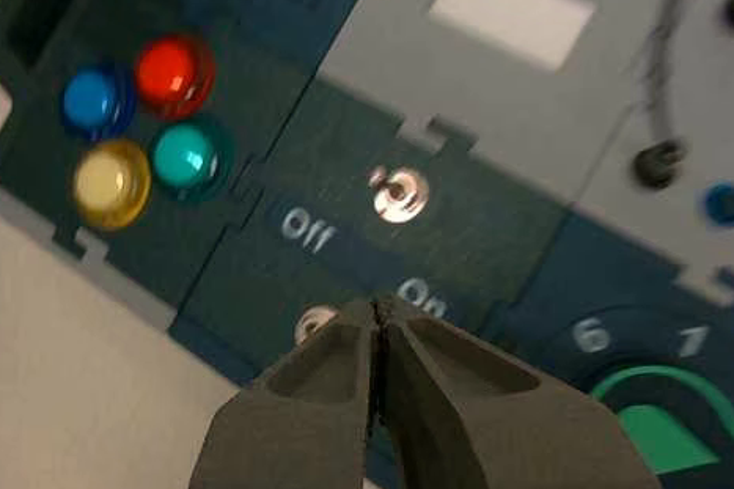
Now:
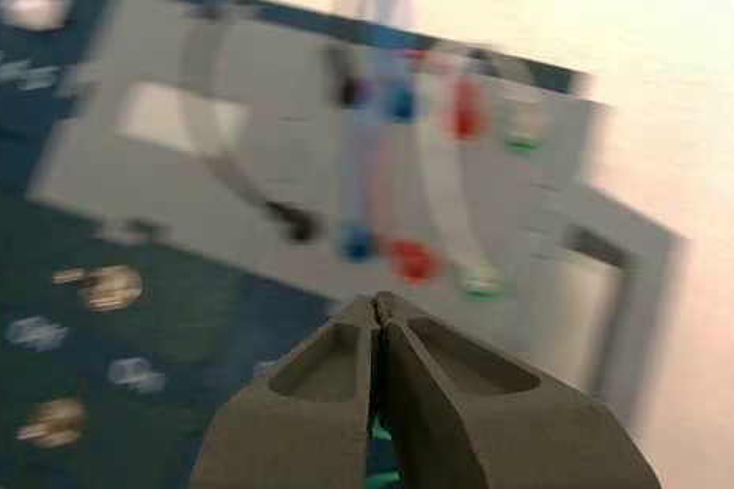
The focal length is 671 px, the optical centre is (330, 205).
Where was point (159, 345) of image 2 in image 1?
[450, 271]
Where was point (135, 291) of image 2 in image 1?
[426, 204]
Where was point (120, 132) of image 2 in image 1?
[431, 14]
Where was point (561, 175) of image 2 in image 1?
out of view
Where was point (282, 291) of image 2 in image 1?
[612, 241]
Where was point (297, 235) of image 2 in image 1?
[651, 178]
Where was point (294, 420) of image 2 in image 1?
on the gripper
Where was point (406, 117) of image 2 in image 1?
out of view
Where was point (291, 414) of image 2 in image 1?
on the gripper
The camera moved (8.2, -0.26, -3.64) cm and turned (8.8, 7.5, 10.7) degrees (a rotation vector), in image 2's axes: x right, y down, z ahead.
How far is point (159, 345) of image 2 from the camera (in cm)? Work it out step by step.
Match in image 1: (450, 271)
Lens distortion: small
Corrected for the turn = (450, 271) rotated by (-8.8, -7.5, -10.7) degrees = (383, 359)
Parallax in x = 383 - 159 = 224 px
Pixels from centre = 383 - 330 = 53 px
Depth = (focal length × move right - pixels from centre × move ahead) / parallax = (671 × 8.2 - 53 × (-3.64)) / 224 = (5502.2 - (-192.92)) / 224 = 5695.12 / 224 = 25.4 cm
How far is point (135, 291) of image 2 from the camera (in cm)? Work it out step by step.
Match in image 1: (426, 204)
Lens distortion: small
Corrected for the turn = (426, 204) rotated by (-8.8, -7.5, -10.7) degrees = (346, 297)
Parallax in x = 346 - 135 = 211 px
Pixels from centre = 346 - 330 = 16 px
Depth = (focal length × move right - pixels from centre × move ahead) / parallax = (671 × 8.2 - 16 × (-3.64)) / 211 = (5502.2 - (-58.24)) / 211 = 5560.44 / 211 = 26.4 cm
